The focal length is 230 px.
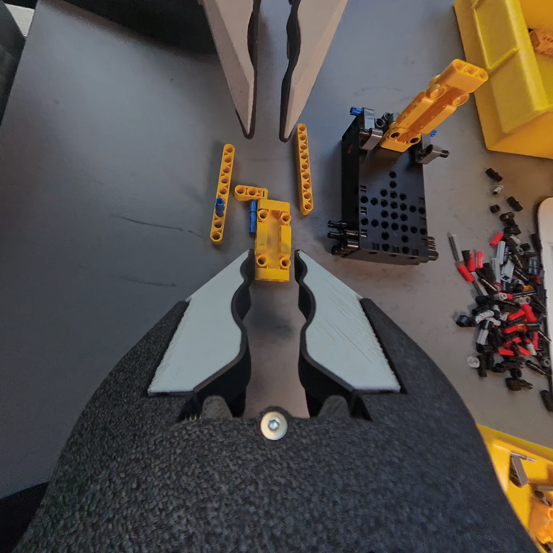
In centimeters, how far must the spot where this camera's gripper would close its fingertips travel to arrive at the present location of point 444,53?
30.0

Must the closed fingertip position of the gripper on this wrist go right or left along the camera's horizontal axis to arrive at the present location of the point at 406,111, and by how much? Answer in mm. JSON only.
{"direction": "right", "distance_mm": 82}

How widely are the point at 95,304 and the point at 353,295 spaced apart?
0.14 m

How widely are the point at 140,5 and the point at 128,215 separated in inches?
5.65

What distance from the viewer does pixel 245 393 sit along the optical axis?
144 millimetres

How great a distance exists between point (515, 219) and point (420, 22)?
9.06 inches

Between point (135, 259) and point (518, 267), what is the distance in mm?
314

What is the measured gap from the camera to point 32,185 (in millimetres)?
136

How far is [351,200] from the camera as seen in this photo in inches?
6.68

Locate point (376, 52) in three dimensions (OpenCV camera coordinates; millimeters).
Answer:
(96, -215, 223)

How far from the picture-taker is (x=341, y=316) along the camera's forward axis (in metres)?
0.09

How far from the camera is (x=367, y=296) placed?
176mm

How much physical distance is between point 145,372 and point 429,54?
367 mm

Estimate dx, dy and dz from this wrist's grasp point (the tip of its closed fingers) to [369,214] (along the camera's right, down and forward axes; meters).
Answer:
(0.064, -0.028, 0.007)

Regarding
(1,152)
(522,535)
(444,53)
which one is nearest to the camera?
(522,535)

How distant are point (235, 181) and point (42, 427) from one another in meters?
0.18

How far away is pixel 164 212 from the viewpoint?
151 millimetres

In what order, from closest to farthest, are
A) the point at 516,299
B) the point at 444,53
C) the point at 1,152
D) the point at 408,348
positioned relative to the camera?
1. the point at 408,348
2. the point at 1,152
3. the point at 516,299
4. the point at 444,53

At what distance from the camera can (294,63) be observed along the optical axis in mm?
115

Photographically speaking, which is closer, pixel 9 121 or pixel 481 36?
pixel 9 121

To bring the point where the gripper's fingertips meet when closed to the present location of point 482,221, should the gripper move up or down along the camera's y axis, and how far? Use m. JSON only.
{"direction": "up", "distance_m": 0.037}

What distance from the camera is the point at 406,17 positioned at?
24.2 centimetres

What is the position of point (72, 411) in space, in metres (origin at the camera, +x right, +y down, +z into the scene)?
(-0.108, 0.071, 0.122)

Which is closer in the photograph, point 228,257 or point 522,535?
point 522,535

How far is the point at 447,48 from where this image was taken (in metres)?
0.25

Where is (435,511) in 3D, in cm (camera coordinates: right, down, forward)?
(2.8, 4.1, 4.0)

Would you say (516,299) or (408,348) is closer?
(408,348)
